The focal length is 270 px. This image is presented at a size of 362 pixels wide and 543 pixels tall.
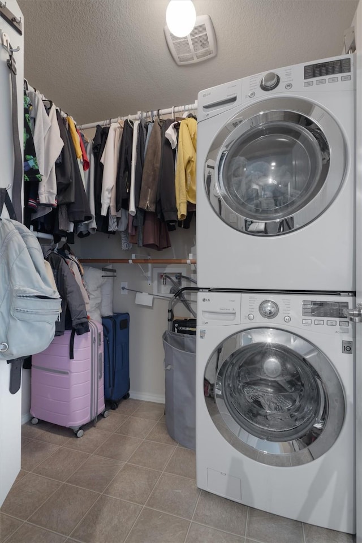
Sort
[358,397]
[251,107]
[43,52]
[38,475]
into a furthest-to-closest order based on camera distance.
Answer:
[43,52]
[38,475]
[251,107]
[358,397]

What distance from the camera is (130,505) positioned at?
118 cm

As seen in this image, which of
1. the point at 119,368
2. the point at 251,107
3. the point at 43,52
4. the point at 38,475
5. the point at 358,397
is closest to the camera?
the point at 358,397

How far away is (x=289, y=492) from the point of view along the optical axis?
1038 mm

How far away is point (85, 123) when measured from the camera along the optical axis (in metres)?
2.37

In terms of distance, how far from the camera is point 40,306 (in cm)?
78

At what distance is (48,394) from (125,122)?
6.40ft

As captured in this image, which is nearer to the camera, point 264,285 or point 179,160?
point 264,285

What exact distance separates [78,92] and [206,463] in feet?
8.10

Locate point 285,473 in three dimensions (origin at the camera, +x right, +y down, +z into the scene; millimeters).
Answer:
(408, 789, 1037)

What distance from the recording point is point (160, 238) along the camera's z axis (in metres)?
1.95

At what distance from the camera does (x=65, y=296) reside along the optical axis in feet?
5.47

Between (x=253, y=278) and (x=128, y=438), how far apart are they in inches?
52.8

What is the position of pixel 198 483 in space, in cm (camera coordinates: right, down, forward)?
(8, 97, 121)

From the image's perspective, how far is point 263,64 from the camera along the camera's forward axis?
1.74m

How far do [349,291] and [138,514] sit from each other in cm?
127

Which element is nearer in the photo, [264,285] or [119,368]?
[264,285]

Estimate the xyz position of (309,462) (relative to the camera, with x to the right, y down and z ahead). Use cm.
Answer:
(48, 72, 100)

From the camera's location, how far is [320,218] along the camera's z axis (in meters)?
1.02

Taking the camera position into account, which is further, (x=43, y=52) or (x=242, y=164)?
(x=43, y=52)

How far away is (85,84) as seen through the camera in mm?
1880

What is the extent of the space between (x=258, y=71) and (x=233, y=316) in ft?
5.68

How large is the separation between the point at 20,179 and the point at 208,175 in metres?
0.73
